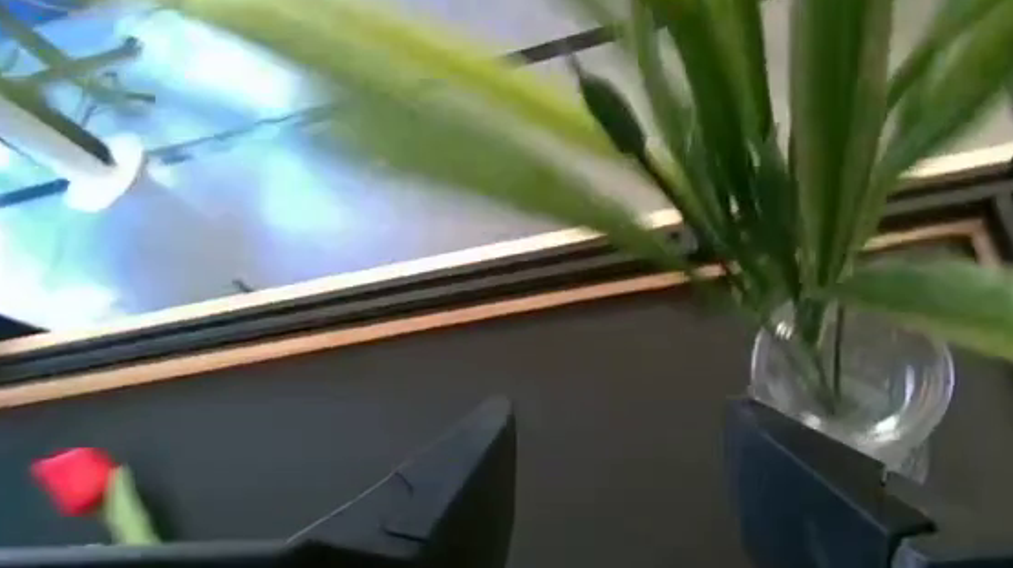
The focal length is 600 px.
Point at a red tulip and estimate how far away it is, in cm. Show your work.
Location: (75, 473)
Opposite edges: (67, 452), (88, 513)
Size in the image = √((88 − 67)² + (513 − 452)²) = 65 px
Actual size ≈ 4.0 cm
Distance = focal length × actual size / size in the image = 600 × 4.0 / 65 = 36.9 cm
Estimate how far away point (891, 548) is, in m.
0.060
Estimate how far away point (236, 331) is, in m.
0.411
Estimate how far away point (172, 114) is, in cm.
227.2
